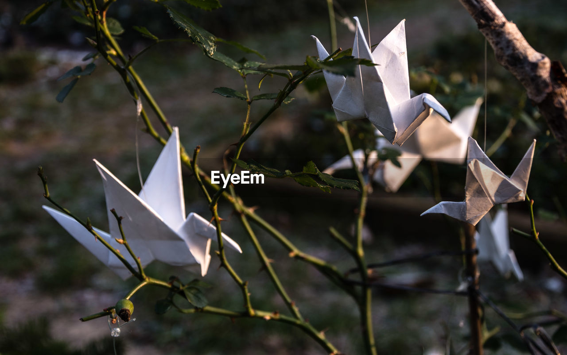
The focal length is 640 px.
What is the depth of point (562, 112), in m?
0.38
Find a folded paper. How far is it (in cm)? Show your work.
Position in the image: (150, 219)
Opposite edges: (43, 207), (238, 246)
Size in the image = √((238 - 43)² + (246 - 207)²) = 199 px
Real size ≈ 11.7 cm
Depth = focal length × real size / size in the image = 640 × 11.7 / 199 = 37.6 cm
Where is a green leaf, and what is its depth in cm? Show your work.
Position in the image: (303, 176)
Opposite edges: (234, 162), (358, 186)
Size in the image = √((358 - 234)² + (186 - 162)²) = 126 px
Real size ≈ 6.2 cm
Depth = focal length × real size / size in the image = 640 × 6.2 / 126 = 31.5 cm
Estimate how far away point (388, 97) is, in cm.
29.9
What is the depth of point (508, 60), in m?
0.38
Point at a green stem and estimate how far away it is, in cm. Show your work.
Position in the image: (228, 265)
Opposite edges: (210, 209), (251, 315)
Size in the image = √((251 - 210)² + (315 - 209)²) = 114 px
Real size ≈ 7.0 cm
Depth = focal length × real size / size in the image = 640 × 7.0 / 114 = 39.3 cm
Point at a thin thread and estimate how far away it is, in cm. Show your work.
Position in the image: (485, 92)
Opposite edges: (485, 38), (485, 151)
Size in the image = 151 - 38 = 113 px
Real size ≈ 6.8 cm
Depth = focal length × real size / size in the image = 640 × 6.8 / 113 = 38.5 cm
